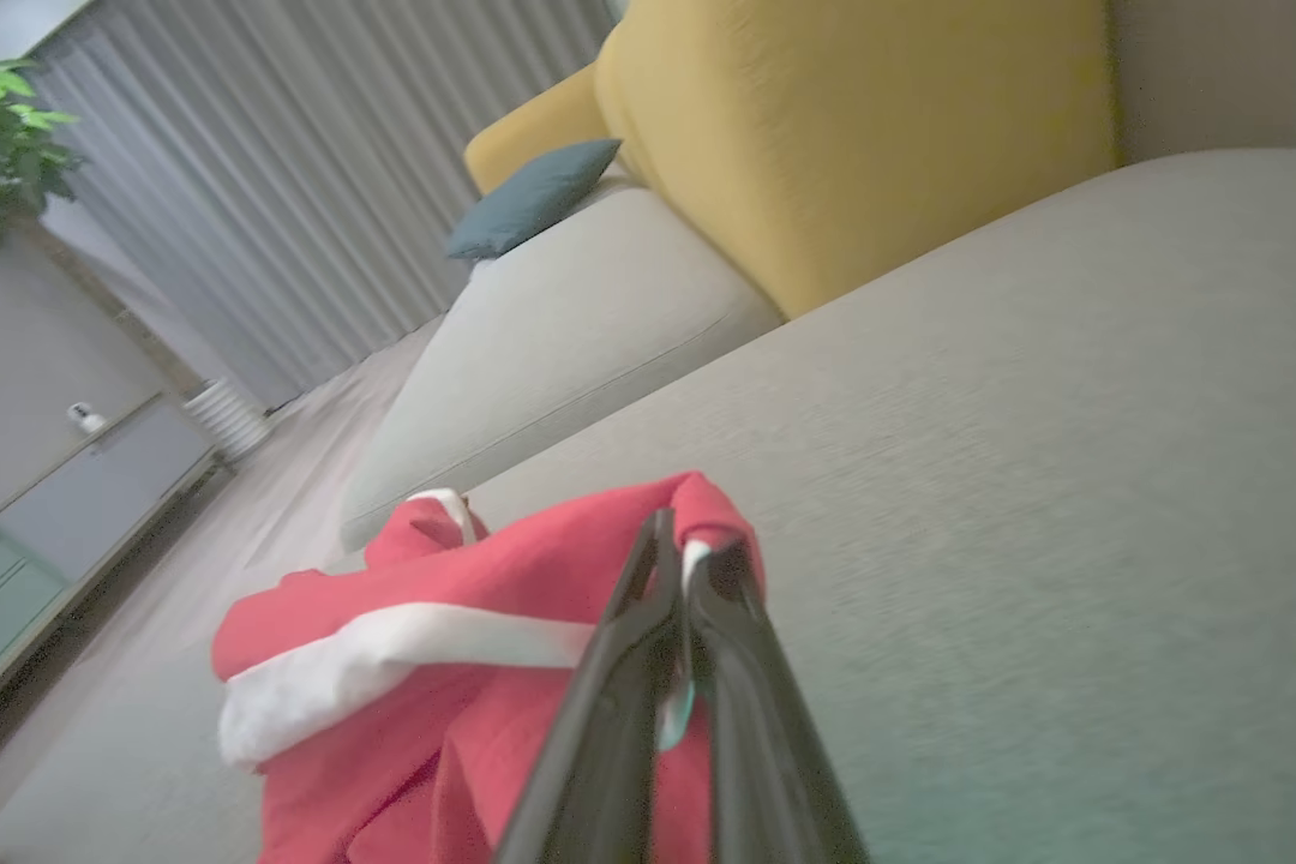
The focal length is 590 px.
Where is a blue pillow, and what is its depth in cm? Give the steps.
Pixel: (531, 202)
Edge pixels: (462, 257), (607, 139)
Size in pixels = √((607 − 462)² + (257 − 139)²) = 187 px
Physical size ≈ 51.9 cm
Depth = focal length × physical size ÷ size in pixels = 590 × 51.9 ÷ 187 = 163.7 cm
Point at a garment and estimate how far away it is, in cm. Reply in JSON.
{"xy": [393, 667], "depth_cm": 12.4}
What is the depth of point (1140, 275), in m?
0.278
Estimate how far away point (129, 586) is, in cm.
220.9
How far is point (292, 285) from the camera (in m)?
3.364
